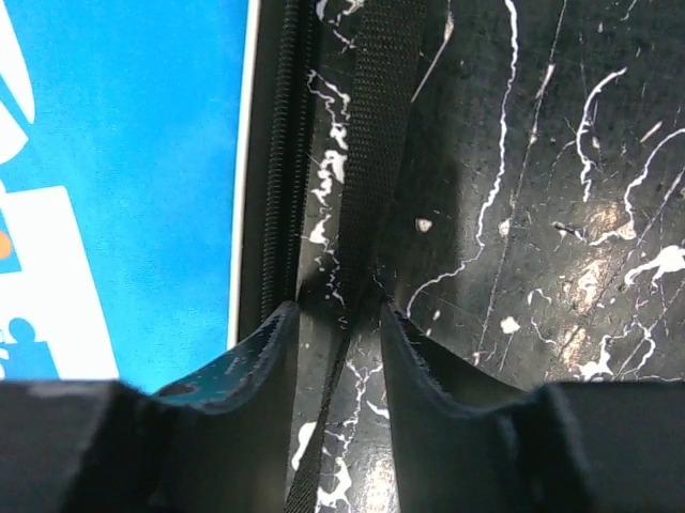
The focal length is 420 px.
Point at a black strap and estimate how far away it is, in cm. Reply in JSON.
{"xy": [389, 37], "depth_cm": 12.8}
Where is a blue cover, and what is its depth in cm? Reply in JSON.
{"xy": [120, 106], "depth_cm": 13.0}
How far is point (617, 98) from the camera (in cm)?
12.7
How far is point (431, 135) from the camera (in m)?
0.135
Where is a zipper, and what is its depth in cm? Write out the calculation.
Location: (293, 104)
Opposite edges: (269, 159), (308, 162)
Apparent span = √((308 - 269)² + (162 - 159)²) = 39 px
Physical span ≈ 1.3 cm
Distance from the camera = focal length × physical span / apparent span = 420 × 1.3 / 39 = 14.0 cm
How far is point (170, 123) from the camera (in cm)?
13.1
